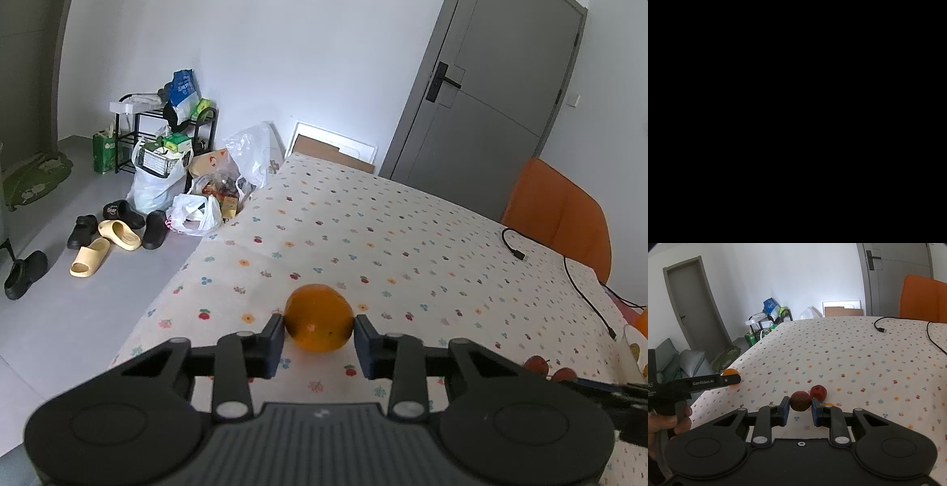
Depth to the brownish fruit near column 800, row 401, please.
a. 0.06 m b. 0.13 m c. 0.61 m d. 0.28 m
b. 0.13 m

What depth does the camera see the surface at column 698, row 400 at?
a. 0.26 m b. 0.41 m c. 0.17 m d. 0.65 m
a. 0.26 m

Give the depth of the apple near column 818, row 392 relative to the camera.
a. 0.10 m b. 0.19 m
b. 0.19 m

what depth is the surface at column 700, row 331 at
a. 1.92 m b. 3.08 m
a. 1.92 m

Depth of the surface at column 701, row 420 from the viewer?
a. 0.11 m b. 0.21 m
b. 0.21 m

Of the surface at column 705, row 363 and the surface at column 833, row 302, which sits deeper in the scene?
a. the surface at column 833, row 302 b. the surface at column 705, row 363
a. the surface at column 833, row 302

